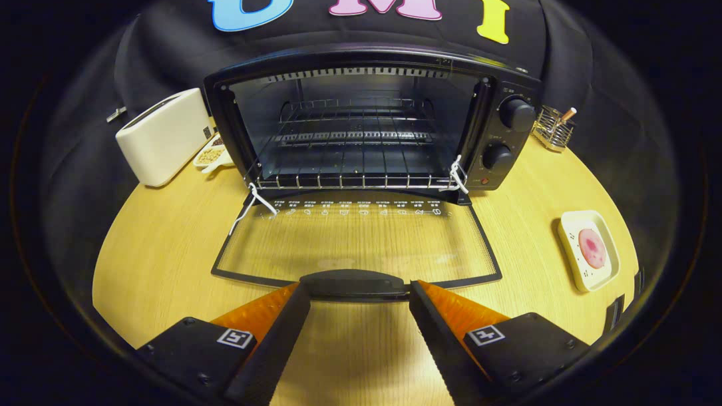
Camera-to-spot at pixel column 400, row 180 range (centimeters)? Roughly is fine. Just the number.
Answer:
23
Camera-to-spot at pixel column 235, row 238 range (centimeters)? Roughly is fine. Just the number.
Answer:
24
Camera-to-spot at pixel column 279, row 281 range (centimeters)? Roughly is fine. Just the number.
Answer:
21
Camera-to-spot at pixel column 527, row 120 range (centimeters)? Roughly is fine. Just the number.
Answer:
15
